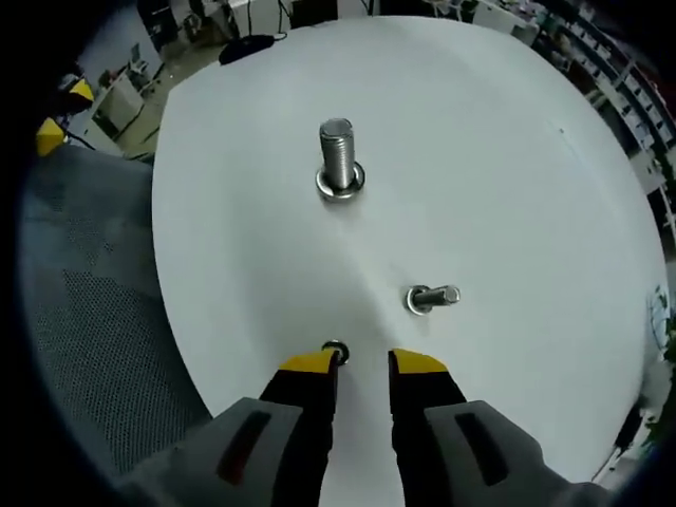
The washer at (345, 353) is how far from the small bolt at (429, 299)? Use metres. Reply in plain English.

The real-world distance between the small bolt at (429, 299) and the washer at (345, 353) is approximately 0.068m.

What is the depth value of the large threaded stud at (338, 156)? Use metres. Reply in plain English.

The depth of the large threaded stud at (338, 156) is 0.122m.

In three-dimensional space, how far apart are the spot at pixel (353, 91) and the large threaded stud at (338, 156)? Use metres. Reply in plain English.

Taking depth into account, the spot at pixel (353, 91) and the large threaded stud at (338, 156) are 0.151m apart.

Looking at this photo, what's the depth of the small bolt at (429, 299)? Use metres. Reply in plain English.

Measured from the camera, the small bolt at (429, 299) is 0.113m away.

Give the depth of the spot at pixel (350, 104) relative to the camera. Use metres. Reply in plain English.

The depth of the spot at pixel (350, 104) is 0.198m.

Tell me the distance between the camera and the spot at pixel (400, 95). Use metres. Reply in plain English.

The distance from the camera to the spot at pixel (400, 95) is 0.203m.

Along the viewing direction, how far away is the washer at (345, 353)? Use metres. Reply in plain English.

The camera sees the washer at (345, 353) at a depth of 0.140m.

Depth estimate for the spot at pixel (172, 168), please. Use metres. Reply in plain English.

The distance from the camera to the spot at pixel (172, 168) is 0.183m.

